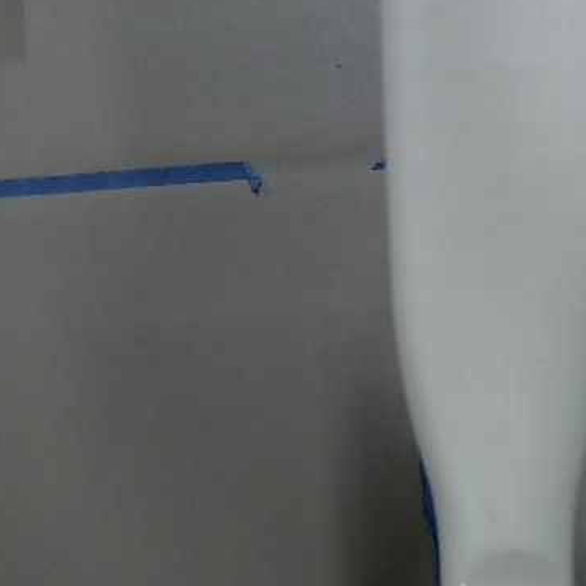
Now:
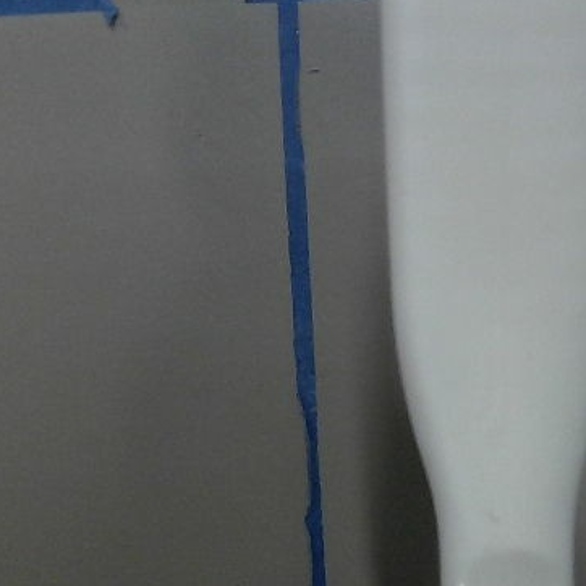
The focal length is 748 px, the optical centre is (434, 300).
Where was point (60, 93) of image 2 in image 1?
[211, 249]
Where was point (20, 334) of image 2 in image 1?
[172, 462]
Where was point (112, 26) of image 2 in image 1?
[257, 192]
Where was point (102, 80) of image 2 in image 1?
[248, 237]
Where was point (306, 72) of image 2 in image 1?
hidden
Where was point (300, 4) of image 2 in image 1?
hidden
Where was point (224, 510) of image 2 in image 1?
out of view
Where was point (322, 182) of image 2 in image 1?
hidden
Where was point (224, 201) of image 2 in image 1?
[355, 339]
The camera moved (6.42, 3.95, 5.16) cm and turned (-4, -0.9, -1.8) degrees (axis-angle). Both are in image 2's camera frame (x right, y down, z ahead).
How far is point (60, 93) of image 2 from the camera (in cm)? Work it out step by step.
Match in image 1: (211, 249)
Lens distortion: small
Without the rotation = (211, 249) rotated by (4, 0.9, 1.8) degrees = (225, 190)
Parallax in x = 225 - 60 = 165 px
Pixels from centre = 225 - 434 = -209 px
Depth = (focal length * move right - pixels from centre * move ahead) / parallax = (748 * 6.42 - (-209) * 5.16) / 165 = (4802.16 - (-1078.44)) / 165 = 5880.6 / 165 = 35.6 cm
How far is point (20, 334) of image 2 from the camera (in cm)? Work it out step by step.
Match in image 1: (172, 462)
Lens distortion: small
Without the rotation = (172, 462) rotated by (4, 0.9, 1.8) degrees = (184, 399)
Parallax in x = 184 - 20 = 164 px
Pixels from centre = 184 - 434 = -250 px
Depth = (focal length * move right - pixels from centre * move ahead) / parallax = (748 * 6.42 - (-250) * 5.16) / 164 = (4802.16 - (-1290)) / 164 = 6092.16 / 164 = 37.1 cm
